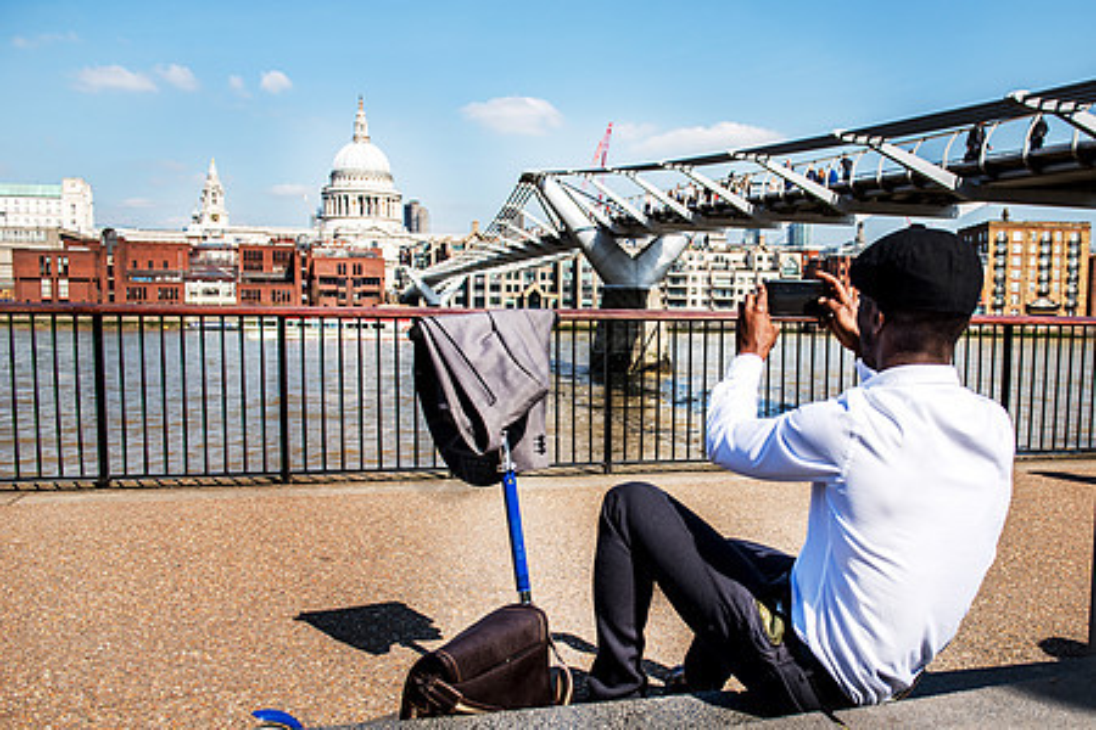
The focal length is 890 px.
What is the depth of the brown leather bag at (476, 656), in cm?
197.7
